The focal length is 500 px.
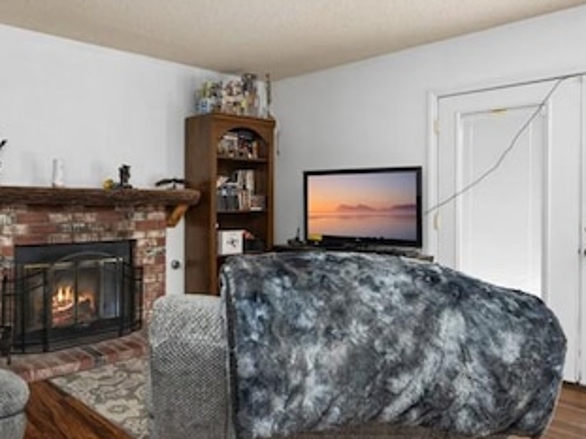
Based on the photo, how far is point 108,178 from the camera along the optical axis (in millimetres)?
3779

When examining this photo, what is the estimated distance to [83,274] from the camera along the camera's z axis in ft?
11.7

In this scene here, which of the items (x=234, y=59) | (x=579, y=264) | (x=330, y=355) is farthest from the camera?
(x=234, y=59)

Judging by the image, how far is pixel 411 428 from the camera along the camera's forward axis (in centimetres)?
130

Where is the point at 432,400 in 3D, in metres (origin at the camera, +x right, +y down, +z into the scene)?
(0.30, 0.41, 1.21)

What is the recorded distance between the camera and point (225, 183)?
4.55 meters

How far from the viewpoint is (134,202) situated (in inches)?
145

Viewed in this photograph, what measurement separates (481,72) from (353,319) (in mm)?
3072

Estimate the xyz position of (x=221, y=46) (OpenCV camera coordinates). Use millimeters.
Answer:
(-581, -1352, 3817)

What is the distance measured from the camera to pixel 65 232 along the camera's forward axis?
3.45 m

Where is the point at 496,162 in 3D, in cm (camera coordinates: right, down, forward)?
(136, -40, 378)

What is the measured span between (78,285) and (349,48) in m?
2.78

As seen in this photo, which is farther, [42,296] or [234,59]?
[234,59]

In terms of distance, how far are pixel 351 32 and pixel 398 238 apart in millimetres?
1570

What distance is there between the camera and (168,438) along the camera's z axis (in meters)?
1.27

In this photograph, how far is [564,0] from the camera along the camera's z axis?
3.27 metres

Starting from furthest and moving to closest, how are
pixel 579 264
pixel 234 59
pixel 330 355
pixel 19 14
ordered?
pixel 234 59, pixel 579 264, pixel 19 14, pixel 330 355

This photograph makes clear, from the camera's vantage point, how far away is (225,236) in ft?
14.2

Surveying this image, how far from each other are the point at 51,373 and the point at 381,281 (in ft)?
8.53

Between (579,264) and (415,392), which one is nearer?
(415,392)

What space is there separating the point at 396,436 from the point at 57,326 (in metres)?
2.87

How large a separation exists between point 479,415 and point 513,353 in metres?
0.16

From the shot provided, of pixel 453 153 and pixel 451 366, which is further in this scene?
pixel 453 153
